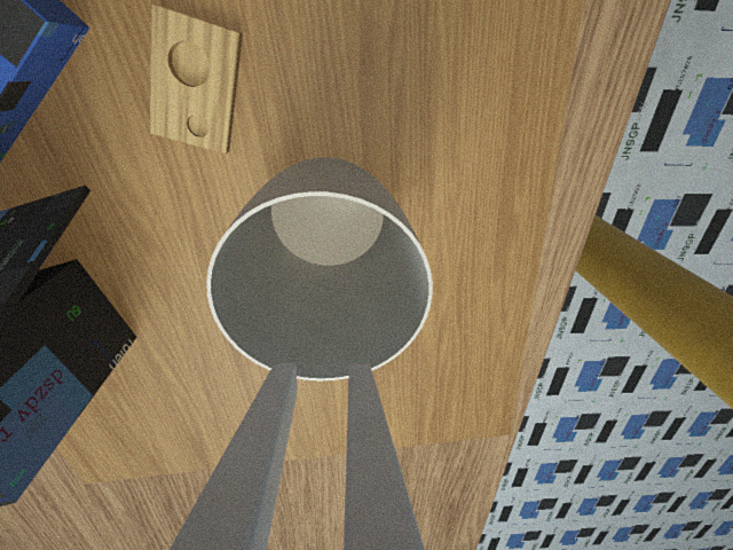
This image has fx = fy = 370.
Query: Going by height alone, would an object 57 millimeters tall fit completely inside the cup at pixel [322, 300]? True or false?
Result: True
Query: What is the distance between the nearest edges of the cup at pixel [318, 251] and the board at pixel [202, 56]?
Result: Roughly 31 millimeters
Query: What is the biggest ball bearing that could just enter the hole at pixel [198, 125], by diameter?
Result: Roughly 12 millimeters
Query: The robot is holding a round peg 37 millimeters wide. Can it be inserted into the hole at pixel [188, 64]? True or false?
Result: False
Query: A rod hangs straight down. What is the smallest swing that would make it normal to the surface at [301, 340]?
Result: Roughly 88°
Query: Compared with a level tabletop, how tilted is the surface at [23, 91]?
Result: Roughly 90°
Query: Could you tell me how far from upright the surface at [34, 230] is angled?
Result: Roughly 17°
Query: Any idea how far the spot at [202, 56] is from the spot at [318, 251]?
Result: Roughly 128 millimeters
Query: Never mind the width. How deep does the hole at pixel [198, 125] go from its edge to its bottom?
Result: Roughly 3 millimeters
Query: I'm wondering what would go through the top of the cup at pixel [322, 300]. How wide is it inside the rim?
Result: Roughly 91 millimeters
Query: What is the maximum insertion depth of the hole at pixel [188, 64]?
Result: Roughly 6 millimeters
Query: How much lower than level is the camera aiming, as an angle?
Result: Roughly 60°
